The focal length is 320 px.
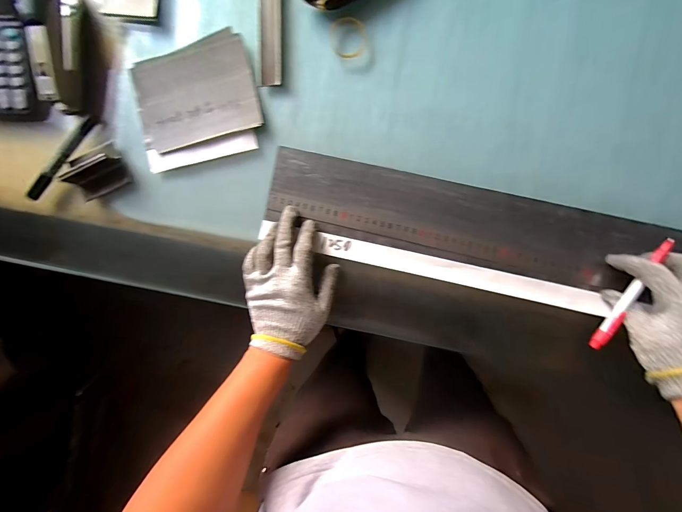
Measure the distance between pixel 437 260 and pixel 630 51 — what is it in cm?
32.9

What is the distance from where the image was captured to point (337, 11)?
1.262 ft

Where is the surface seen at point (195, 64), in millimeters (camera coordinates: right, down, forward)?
(-184, -243, 404)

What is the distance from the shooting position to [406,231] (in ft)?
1.303

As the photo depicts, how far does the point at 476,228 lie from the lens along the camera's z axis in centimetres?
38.6

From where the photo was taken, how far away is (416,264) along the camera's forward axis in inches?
15.82

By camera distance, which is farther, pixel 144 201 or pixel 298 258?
pixel 144 201

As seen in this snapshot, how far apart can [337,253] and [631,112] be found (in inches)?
15.14

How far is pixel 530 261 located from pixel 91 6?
2.112 feet

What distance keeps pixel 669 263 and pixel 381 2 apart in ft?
1.433

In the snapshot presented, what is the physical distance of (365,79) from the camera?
0.402 metres

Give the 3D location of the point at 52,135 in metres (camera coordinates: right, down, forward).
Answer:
(-0.397, -0.165, 0.438)

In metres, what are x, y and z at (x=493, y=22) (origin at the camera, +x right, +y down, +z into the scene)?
(0.184, -0.282, 0.385)

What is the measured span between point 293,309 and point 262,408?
0.110m

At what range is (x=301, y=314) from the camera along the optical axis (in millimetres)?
374

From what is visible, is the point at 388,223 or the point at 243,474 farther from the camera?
the point at 388,223

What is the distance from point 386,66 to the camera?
400 millimetres

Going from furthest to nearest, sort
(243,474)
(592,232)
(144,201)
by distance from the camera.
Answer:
1. (144,201)
2. (592,232)
3. (243,474)

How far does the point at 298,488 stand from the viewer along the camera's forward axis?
1.102 feet

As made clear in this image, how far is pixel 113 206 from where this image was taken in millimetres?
428

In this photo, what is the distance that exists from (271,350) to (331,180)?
8.61 inches

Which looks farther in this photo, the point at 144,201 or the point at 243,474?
the point at 144,201

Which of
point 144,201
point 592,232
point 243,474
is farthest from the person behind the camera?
point 144,201
